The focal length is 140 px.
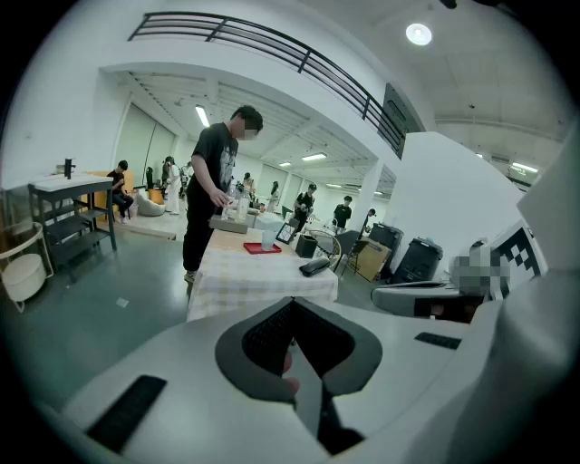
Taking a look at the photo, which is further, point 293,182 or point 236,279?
point 293,182

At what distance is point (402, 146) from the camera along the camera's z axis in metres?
2.727

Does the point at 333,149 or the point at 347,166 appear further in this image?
the point at 347,166

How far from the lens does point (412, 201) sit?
2.332 metres

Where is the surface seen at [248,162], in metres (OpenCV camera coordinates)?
(-1.595, -2.592, 4.728)

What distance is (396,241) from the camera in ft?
7.319

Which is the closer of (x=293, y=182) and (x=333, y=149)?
(x=333, y=149)

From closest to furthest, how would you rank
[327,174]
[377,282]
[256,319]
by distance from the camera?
[256,319] → [377,282] → [327,174]

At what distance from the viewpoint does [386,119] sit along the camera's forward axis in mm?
2318

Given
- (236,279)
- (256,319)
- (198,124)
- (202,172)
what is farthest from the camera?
(198,124)

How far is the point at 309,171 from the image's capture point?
4.784m

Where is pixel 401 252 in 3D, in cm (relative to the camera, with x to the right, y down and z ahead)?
(227.1, 44.1, 236.2)

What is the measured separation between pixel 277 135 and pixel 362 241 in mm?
3512

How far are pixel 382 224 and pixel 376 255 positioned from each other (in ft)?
2.170

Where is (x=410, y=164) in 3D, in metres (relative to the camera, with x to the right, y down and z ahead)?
(2.856, -1.591, 2.440)

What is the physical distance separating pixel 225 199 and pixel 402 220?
130.29 inches

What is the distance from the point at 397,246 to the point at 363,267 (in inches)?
32.21

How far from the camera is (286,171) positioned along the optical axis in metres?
5.106

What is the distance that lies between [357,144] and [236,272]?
9.769 ft

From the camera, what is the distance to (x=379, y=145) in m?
2.316

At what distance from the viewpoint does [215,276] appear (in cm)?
41.0

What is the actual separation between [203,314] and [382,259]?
2588 mm

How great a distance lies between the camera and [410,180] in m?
2.448
